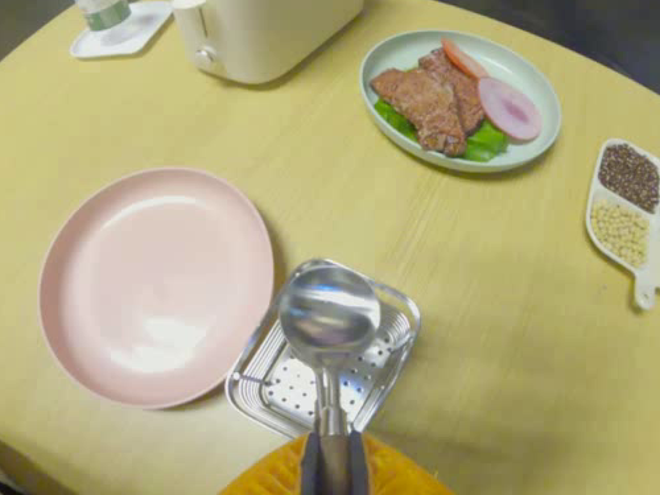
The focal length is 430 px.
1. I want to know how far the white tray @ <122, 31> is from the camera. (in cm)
46.6 cm
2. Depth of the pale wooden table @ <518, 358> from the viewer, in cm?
30.3 cm
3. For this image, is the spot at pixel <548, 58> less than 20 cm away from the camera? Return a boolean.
false
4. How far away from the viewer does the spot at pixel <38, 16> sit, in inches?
25.7 in
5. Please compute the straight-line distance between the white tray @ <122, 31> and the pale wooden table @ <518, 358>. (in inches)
24.9 in
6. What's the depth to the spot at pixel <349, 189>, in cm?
37.2 cm
